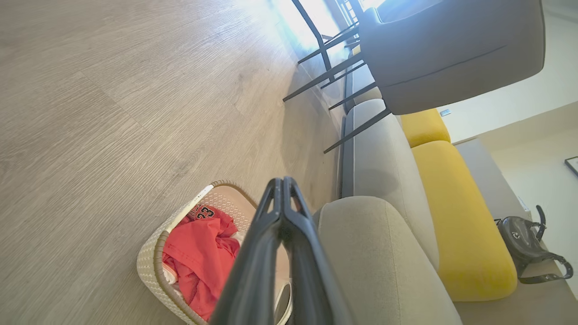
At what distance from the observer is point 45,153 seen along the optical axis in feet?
1.153

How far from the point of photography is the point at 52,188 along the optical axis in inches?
13.51

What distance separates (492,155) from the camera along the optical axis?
7.965ft

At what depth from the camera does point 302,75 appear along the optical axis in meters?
1.421

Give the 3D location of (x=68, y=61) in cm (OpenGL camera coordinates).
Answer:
(-45.0, 19.3, -43.1)

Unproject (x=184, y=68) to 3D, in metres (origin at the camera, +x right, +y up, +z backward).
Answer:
(-0.315, 0.267, -0.673)

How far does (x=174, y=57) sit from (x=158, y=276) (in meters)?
0.608

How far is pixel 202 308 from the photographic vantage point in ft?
1.313

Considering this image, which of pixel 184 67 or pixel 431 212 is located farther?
pixel 431 212

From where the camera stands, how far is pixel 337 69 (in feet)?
3.415

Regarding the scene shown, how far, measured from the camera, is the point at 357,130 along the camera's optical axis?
3.990ft

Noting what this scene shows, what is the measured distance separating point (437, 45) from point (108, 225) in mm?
1100

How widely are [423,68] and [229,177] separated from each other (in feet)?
2.773

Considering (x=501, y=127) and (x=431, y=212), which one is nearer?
(x=431, y=212)

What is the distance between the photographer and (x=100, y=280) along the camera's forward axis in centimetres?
35.2

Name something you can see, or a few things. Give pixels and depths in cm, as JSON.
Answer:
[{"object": "dark bag", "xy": [526, 246], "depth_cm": 145.5}, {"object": "laundry basket", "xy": [151, 266], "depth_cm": 31.4}]

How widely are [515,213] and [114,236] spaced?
257.5cm

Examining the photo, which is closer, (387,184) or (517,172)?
(387,184)
